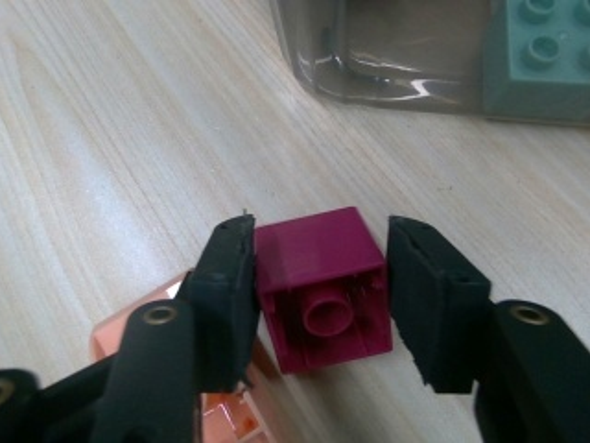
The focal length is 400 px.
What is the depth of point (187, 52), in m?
0.155
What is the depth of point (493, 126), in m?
0.137
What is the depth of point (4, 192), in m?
0.144
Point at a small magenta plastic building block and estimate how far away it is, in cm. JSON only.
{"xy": [321, 272], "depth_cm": 8.3}
